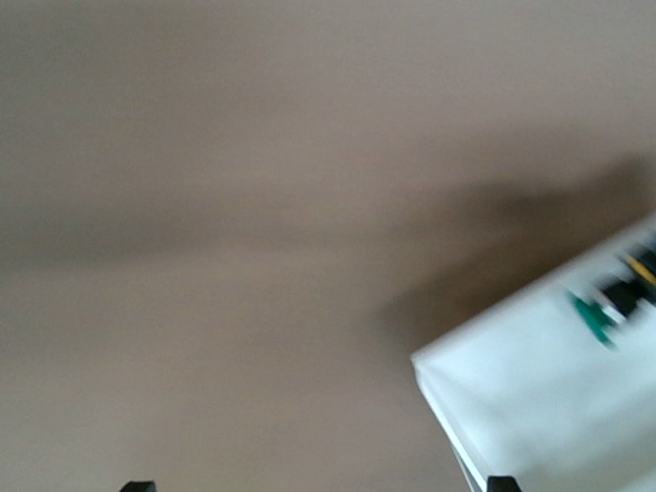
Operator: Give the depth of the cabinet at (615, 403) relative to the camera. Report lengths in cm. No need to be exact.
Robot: about 40 centimeters
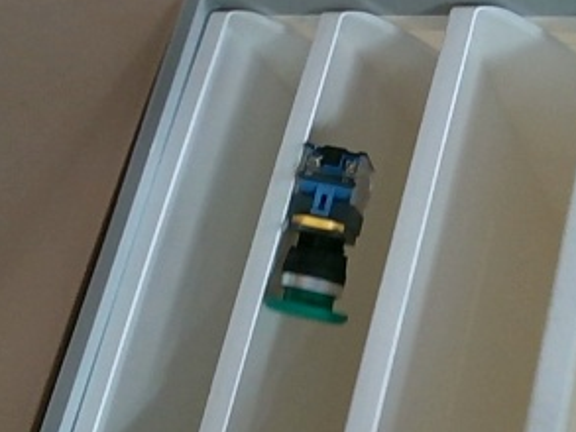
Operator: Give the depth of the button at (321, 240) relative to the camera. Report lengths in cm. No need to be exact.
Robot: about 34 centimeters
